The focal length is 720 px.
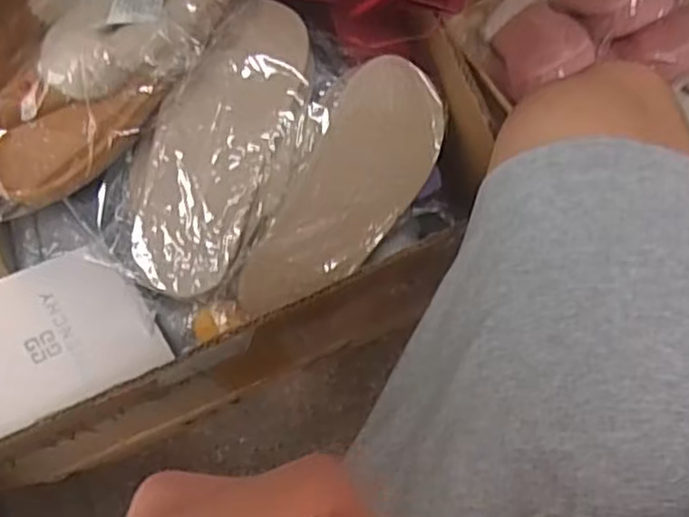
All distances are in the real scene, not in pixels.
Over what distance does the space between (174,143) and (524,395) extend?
35.3 cm

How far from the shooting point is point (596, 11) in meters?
0.84

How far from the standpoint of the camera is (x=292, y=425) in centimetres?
94.5

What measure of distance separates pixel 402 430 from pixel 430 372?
0.04 metres

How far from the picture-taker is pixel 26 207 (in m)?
0.56

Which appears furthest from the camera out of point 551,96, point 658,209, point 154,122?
point 154,122

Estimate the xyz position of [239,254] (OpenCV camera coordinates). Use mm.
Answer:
(-87, -3, 600)

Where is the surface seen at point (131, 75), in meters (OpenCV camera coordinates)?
(-0.156, -0.133, 0.527)

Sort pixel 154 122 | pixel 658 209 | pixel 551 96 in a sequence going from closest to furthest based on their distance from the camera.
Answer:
1. pixel 658 209
2. pixel 551 96
3. pixel 154 122

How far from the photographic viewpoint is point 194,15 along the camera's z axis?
0.53 meters

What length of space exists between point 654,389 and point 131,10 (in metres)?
0.43

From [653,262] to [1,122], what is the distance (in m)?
0.46

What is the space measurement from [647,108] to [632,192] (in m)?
0.06

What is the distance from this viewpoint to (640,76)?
413 mm

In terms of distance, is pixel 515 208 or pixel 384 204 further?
pixel 384 204

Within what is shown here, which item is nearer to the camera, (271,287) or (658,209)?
(658,209)

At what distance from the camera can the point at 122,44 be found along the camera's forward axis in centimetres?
51.7

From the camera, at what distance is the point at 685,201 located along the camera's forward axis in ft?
1.23

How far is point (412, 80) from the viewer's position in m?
0.62

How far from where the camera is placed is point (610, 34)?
82.7 cm

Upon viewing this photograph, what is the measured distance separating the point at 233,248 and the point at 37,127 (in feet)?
0.57

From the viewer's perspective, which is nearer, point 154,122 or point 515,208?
point 515,208

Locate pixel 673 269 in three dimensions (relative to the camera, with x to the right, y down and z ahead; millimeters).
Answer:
(163, 6, 357)
